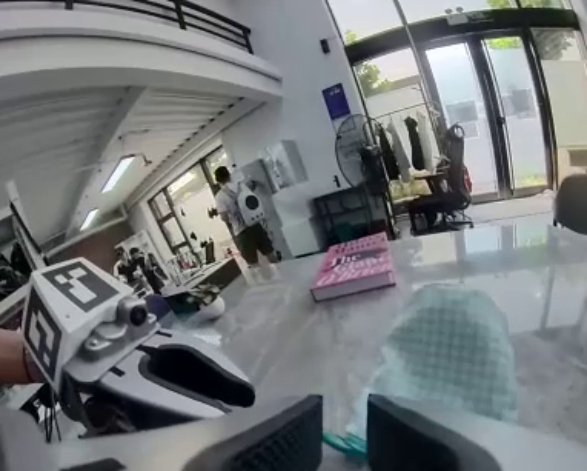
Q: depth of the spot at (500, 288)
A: 0.246 m
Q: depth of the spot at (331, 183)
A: 3.393 m
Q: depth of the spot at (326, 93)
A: 3.068 m
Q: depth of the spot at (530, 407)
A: 0.094 m
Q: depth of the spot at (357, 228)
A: 3.244 m
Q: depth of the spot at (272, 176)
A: 3.555 m
